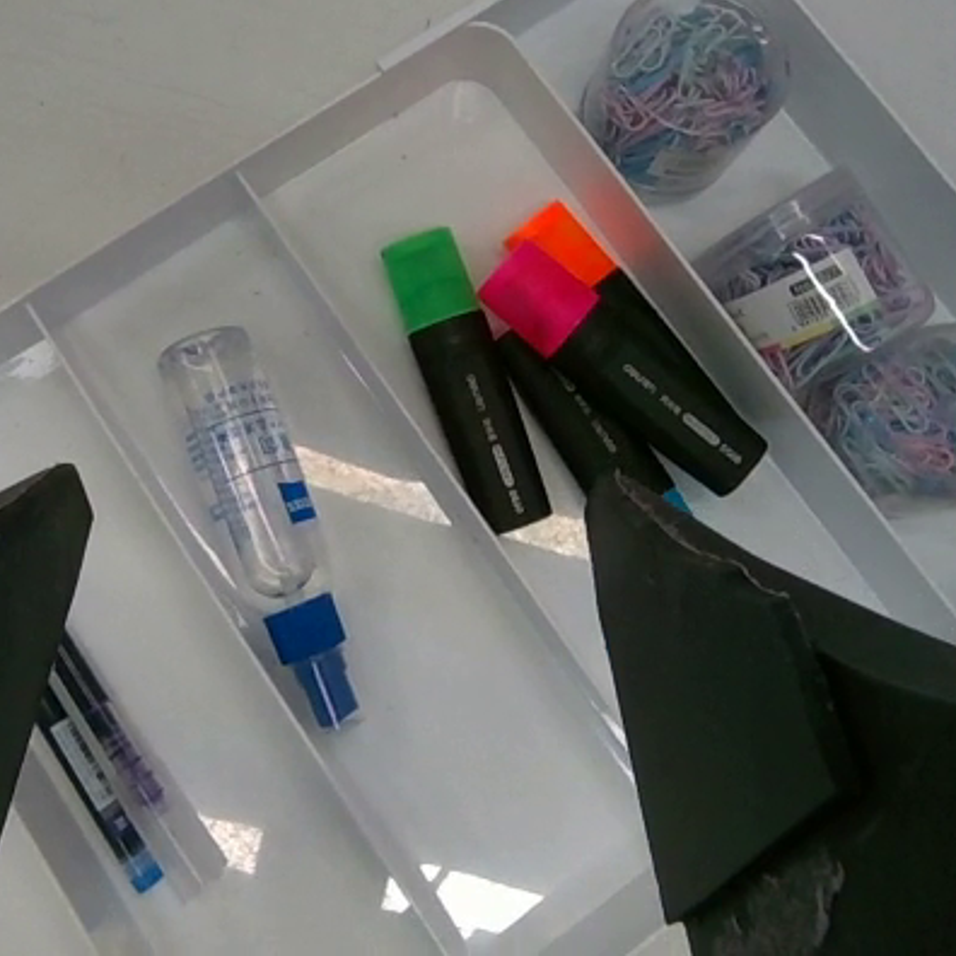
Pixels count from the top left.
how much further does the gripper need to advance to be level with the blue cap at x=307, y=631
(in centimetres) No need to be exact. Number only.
4
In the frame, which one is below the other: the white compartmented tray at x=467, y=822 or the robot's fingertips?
the white compartmented tray at x=467, y=822
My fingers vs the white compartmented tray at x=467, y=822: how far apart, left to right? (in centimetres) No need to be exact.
right: 4
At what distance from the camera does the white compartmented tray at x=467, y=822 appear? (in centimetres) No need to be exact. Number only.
30
